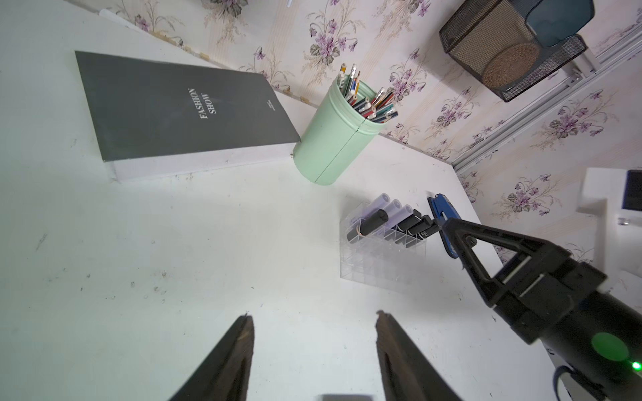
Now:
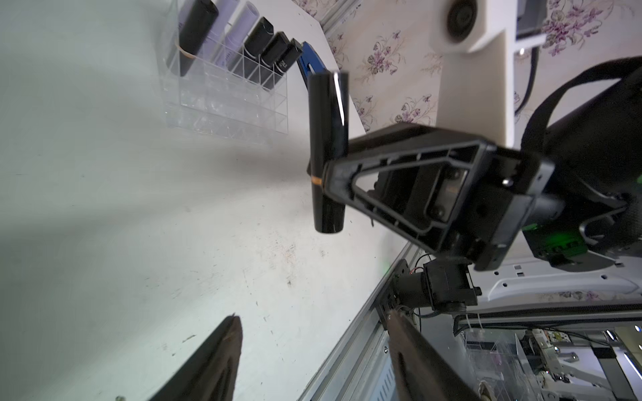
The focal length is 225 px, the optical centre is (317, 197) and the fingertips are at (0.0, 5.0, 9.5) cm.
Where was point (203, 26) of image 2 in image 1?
[377, 225]
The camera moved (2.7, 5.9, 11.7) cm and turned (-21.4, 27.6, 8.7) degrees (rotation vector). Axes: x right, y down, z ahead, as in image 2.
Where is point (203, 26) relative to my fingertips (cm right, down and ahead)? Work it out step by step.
Match in image 1: (377, 225)
Lens distortion: small, but non-square pixels can throw off triangulation
Depth: about 20.8 cm
Right of the camera: about -10.5 cm
Down from the camera: about -14.8 cm
Offset = (right, down, depth) - fingertips = (-10.5, -14.8, 20.8) - (0.0, 5.0, 9.5) = (-10.5, -19.8, 11.3) cm
Would the fingertips close on that exact spot? no
